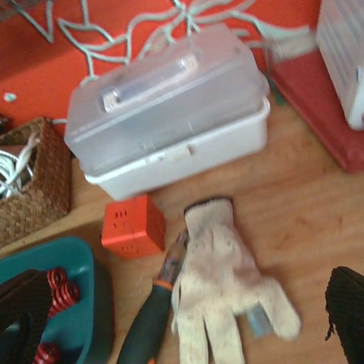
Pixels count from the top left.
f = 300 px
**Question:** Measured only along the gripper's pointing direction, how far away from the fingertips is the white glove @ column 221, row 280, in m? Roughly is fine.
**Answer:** 0.15

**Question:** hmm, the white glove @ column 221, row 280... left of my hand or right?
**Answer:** right

